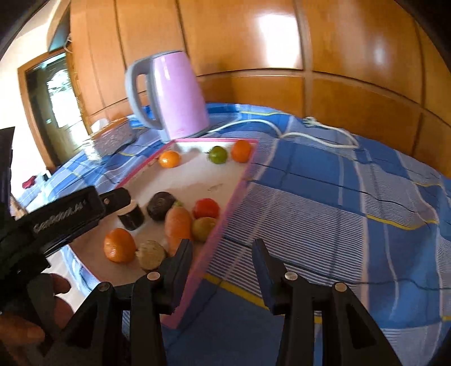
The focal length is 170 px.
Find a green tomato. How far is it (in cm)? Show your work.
Location: (218, 154)
Edge pixels: (209, 152), (227, 157)
Span in pixels = √((227 - 209)² + (157 - 152)²) = 19 px
Physical span ≈ 3.1 cm
Distance from the camera = focal length · physical span / span in pixels = 170 · 3.1 / 19 = 27.7 cm
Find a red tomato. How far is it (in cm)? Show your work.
Location: (205, 207)
Edge pixels: (193, 208), (219, 208)
Span in pixels = 219 - 193 = 26 px
Physical span ≈ 2.8 cm
Distance from the camera = focal length · physical span / span in pixels = 170 · 2.8 / 26 = 18.3 cm
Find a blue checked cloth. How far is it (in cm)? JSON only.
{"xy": [364, 218], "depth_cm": 17.4}
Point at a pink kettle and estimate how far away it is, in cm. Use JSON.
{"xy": [177, 103], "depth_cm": 35.2}
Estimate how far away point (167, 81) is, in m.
0.32
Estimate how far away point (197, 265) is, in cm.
12.9
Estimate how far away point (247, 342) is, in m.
0.10
